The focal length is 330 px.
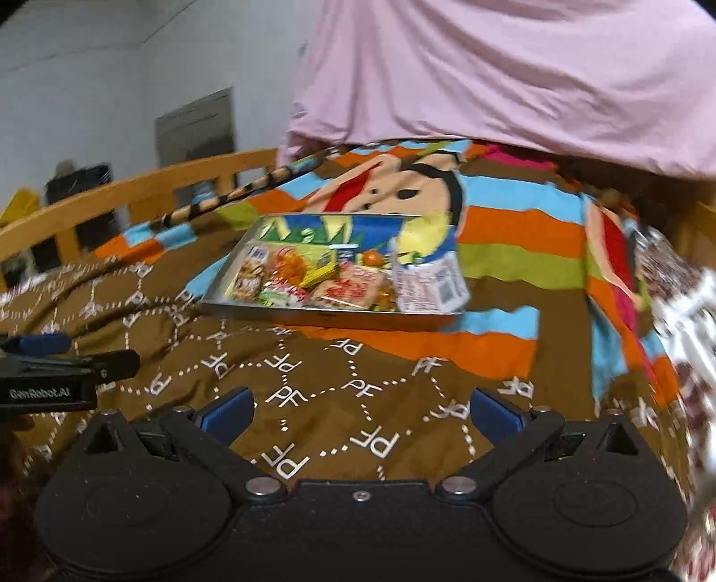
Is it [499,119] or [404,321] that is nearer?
[404,321]

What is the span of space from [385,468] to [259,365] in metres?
0.183

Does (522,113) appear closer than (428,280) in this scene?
No

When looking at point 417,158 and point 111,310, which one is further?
point 417,158

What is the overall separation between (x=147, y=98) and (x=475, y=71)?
2.341m

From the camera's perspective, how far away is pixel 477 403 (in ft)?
0.395

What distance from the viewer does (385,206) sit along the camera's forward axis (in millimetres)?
613

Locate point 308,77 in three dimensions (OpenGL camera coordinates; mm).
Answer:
(-174, 747, -880)

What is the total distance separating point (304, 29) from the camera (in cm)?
101.7

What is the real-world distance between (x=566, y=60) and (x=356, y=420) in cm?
75.5

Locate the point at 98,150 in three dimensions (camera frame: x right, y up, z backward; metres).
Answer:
(-1.806, 1.084, -1.547)

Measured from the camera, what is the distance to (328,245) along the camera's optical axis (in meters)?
0.574

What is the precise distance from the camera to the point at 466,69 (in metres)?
0.646

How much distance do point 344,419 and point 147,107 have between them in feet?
8.641

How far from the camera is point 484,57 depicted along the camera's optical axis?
590 millimetres

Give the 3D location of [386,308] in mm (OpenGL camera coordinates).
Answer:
(31, 1, -425)

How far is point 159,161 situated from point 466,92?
2.179 m

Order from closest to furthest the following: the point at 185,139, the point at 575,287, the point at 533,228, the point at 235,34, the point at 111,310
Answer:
the point at 111,310 < the point at 575,287 < the point at 533,228 < the point at 235,34 < the point at 185,139

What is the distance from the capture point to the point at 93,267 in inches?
15.90

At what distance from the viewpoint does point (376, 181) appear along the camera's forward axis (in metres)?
0.654

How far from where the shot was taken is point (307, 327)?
1.370 ft

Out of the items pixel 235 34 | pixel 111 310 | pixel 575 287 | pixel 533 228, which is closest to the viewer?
pixel 111 310

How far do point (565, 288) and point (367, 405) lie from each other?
1.059 ft
